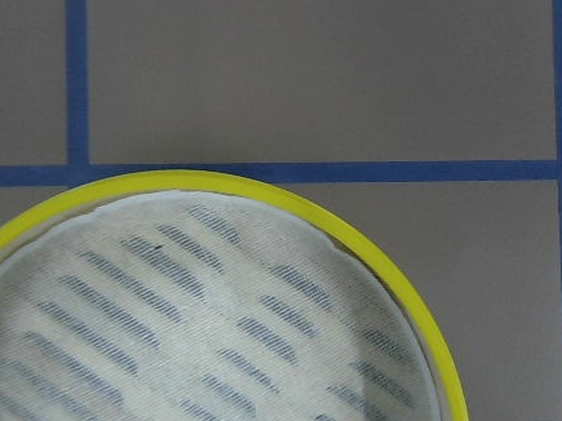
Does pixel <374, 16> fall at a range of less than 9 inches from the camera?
Nope

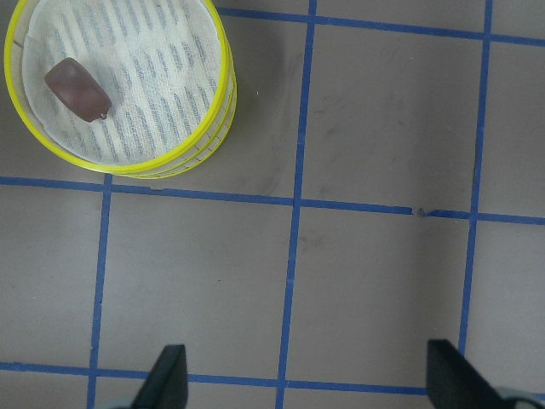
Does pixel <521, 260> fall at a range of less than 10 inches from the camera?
Nope

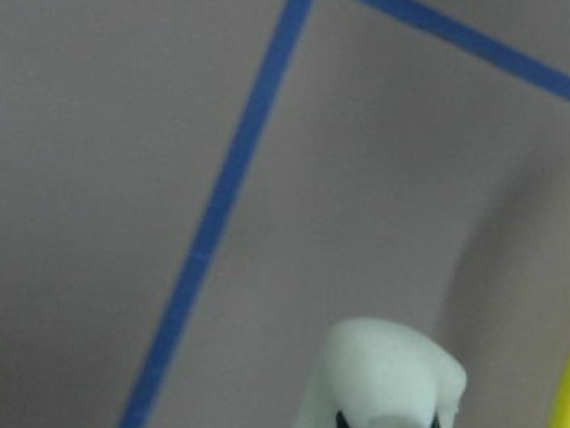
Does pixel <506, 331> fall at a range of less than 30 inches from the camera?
Yep

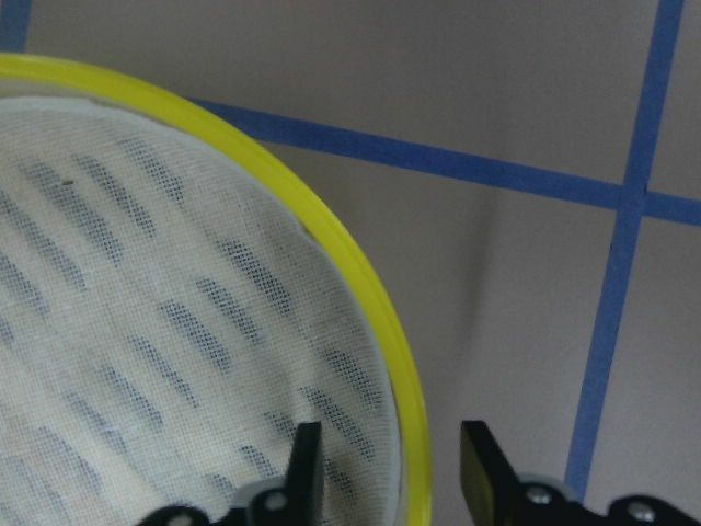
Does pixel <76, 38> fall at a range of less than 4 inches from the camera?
Nope

